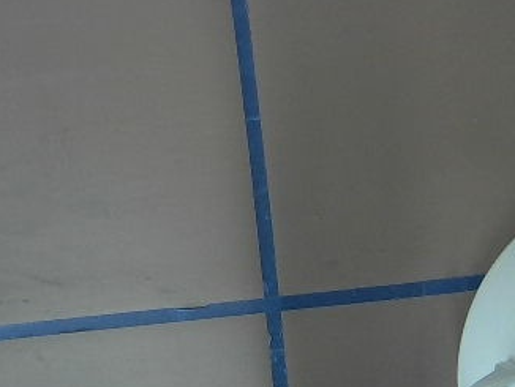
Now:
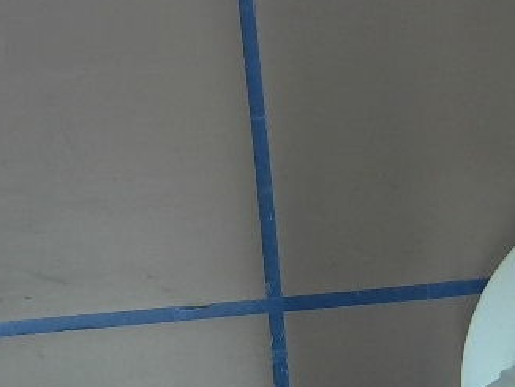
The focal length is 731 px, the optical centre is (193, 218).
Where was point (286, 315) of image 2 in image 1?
[284, 314]
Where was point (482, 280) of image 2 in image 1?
[477, 277]
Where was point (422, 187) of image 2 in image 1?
[417, 185]
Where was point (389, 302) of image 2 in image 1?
[386, 300]
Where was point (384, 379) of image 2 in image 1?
[382, 377]
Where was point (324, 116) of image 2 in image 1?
[318, 115]
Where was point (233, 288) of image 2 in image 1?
[230, 288]
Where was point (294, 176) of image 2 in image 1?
[289, 175]
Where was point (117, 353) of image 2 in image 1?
[116, 354]
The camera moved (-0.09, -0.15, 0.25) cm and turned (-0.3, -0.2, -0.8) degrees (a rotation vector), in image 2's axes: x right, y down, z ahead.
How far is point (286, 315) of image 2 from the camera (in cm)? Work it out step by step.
In image 1: (284, 314)
Lens distortion: small
Without the rotation = (284, 314) rotated by (0.3, 0.2, 0.8) degrees = (285, 311)
Shift in y = 311 − 315 = -4 px, too small to triangulate
Depth by eye ≈ 47.5 cm
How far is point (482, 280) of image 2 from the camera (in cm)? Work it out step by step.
In image 1: (477, 277)
Lens distortion: small
Without the rotation = (477, 277) rotated by (0.3, 0.2, 0.8) degrees = (479, 277)
Shift in x = 479 − 482 = -3 px, too small to triangulate
Depth by eye ≈ 46.5 cm
